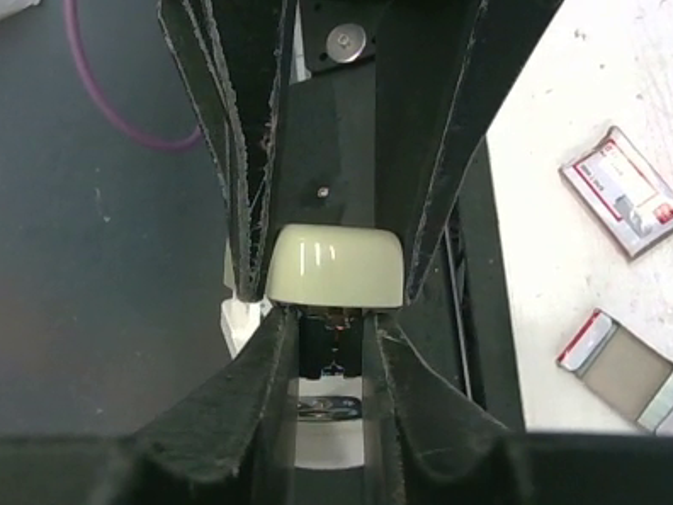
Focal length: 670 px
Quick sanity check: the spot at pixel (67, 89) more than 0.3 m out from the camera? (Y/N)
Y
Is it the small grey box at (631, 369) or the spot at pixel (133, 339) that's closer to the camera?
the small grey box at (631, 369)
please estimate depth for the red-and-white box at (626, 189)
0.368 m
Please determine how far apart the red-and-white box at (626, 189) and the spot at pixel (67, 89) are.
0.467 m
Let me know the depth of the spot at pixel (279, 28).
0.117 m
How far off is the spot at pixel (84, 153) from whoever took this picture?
0.564 m
